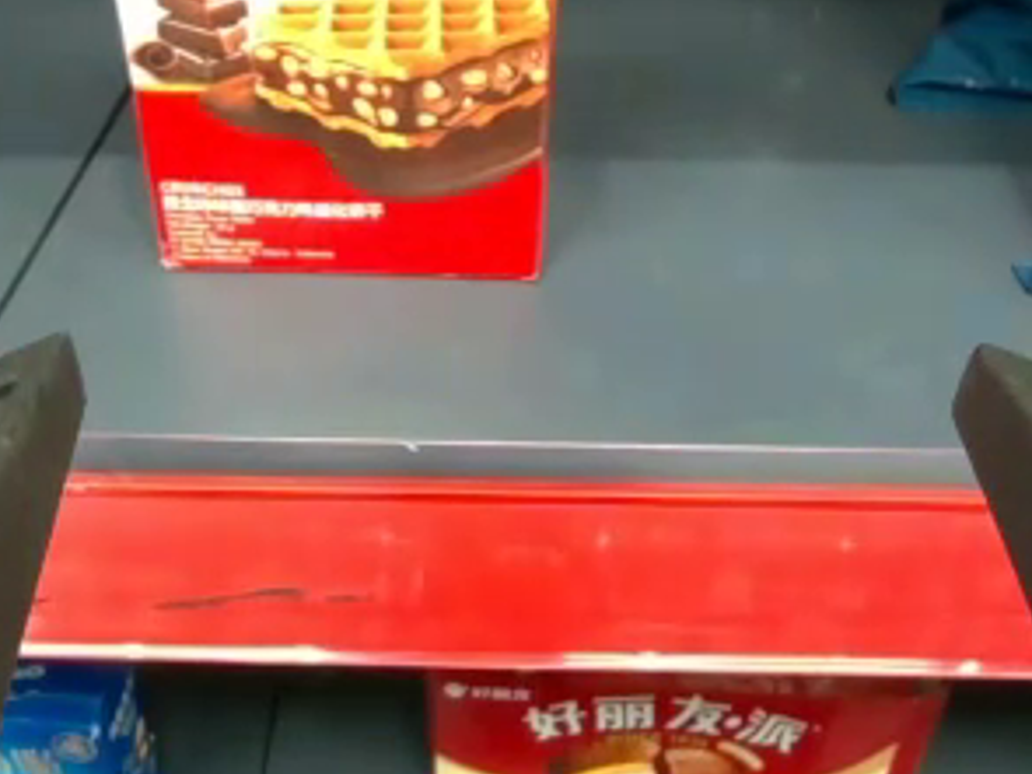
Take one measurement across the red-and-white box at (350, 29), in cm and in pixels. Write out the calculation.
True size ≈ 9.1 cm
Edges: (124, 29), (550, 29)
Size in the image = 550 − 124 = 426 px
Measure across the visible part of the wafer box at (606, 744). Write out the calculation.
True size ≈ 25.3 cm
Edges: (433, 738), (922, 757)
Size in the image = √((922 − 433)² + (757 − 738)²) = 489 px
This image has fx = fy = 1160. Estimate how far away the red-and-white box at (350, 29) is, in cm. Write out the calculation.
Distance = focal length × true size / size in the image = 1160 × 9.1 / 426 = 24.8 cm
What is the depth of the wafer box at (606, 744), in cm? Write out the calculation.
Distance = focal length × true size / size in the image = 1160 × 25.3 / 489 = 60.0 cm
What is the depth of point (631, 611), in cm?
24.3
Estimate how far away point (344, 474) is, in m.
0.242
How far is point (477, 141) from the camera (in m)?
0.262
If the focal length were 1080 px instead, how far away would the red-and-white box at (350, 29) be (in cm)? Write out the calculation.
Distance = focal length × true size / size in the image = 1080 × 9.1 / 426 = 23.1 cm
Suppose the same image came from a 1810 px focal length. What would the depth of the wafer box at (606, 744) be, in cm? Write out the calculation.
Distance = focal length × true size / size in the image = 1810 × 25.3 / 489 = 93.6 cm
